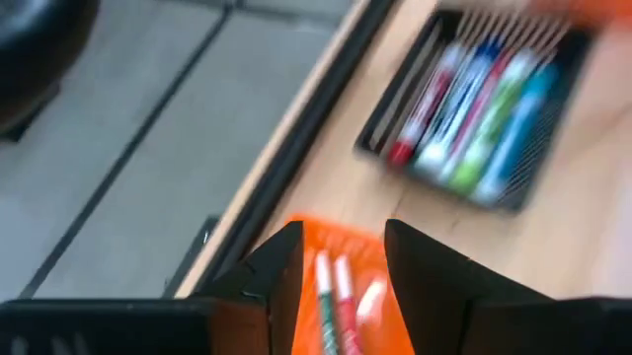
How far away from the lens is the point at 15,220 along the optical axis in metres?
1.735

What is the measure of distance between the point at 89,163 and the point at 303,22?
139.9 cm

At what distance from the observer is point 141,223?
145.9 centimetres

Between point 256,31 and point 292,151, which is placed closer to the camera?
point 292,151

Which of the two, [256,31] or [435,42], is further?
[256,31]

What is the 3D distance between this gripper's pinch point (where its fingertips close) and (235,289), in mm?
55

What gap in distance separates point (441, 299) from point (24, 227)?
90.17 inches

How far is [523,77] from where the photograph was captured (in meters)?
0.243

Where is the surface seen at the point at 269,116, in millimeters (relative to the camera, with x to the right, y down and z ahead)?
(-227, -295, 1481)

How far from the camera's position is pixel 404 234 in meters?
0.093

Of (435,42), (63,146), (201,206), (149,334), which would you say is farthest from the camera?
(63,146)

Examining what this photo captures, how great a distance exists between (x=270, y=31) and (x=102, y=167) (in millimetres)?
1162

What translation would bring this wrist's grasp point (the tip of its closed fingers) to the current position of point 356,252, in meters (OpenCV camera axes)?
(0.018, 0.033, 0.121)

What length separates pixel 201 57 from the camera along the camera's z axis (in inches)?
71.52

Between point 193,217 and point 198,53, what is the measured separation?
1019mm

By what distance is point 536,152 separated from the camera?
0.680 ft

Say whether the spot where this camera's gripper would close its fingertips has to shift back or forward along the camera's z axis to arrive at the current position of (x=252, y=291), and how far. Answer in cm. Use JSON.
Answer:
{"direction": "back", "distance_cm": 4.9}

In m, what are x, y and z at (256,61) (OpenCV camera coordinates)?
(-0.323, -0.621, 1.664)

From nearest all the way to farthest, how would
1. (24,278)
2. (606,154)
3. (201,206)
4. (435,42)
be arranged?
(606,154)
(435,42)
(201,206)
(24,278)

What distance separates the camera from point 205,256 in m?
0.281

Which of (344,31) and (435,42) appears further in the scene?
(344,31)

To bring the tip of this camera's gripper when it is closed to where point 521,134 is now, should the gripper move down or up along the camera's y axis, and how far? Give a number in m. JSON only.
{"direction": "up", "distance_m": 0.052}

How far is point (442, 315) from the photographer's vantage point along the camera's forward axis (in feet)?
0.226

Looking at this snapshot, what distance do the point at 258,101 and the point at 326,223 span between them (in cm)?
142.5

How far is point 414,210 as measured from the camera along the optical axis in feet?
0.830

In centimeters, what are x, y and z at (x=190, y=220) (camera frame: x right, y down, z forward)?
(-55.5, 17.3, 138.2)

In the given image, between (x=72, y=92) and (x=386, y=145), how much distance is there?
8.360ft
